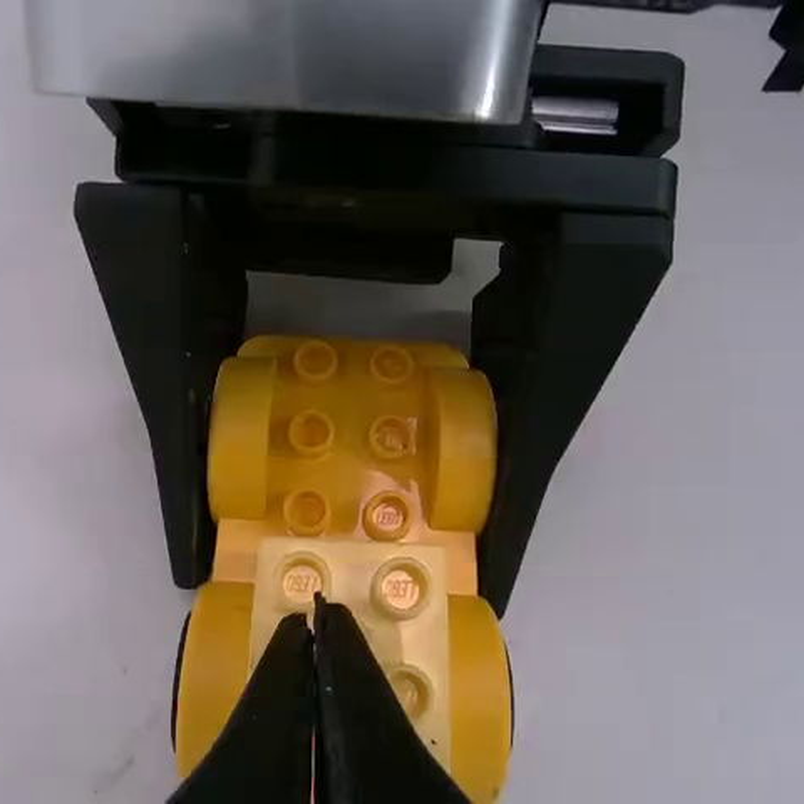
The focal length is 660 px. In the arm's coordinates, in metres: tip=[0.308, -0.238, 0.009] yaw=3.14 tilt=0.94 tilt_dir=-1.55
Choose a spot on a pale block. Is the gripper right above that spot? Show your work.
Pale block: at (354, 585)
Going straight down, the gripper lands at: (325, 677)
Error right in the picture ≈ 0.007 m
Error up in the picture ≈ 0.012 m
Picture right, in the arm's axes = (cos(yaw), sin(yaw)) = (cos(3.14), sin(3.14)) = (-1.000, 0.002)
Picture up, in the arm's axes = (-sin(yaw), cos(yaw)) = (-0.002, -1.000)
Move = error right × picture right + error up × picture up = 0.007 × (-1.000, 0.002) + 0.012 × (-0.002, -1.000) = (-0.007, -0.012) m
New position = tip + move = (0.308, -0.238) + (-0.007, -0.012) = (0.301, -0.250) m
Length of the move = √((-0.007)² + (-0.012)²) = 0.014 m
Lined up (within 0.02 m)? 0.014 < 0.02, so yes
